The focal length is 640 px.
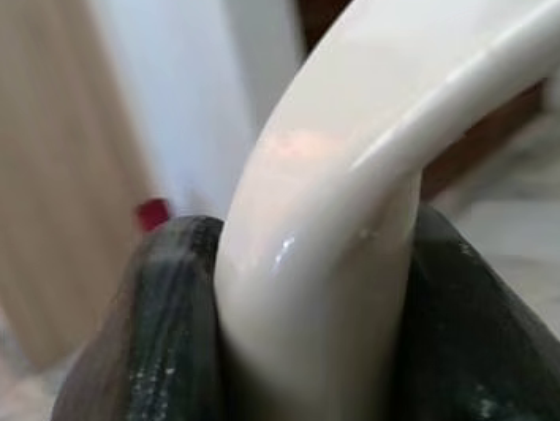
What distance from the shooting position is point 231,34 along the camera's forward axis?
102.9 cm

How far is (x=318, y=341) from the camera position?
0.062 meters

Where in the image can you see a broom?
(345, 190)

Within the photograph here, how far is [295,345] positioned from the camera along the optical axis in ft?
0.206

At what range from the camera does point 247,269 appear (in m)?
0.063

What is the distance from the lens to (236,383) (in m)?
0.069

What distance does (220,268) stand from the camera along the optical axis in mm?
68

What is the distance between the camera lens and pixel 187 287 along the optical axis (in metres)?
0.071

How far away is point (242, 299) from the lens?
6.4 centimetres
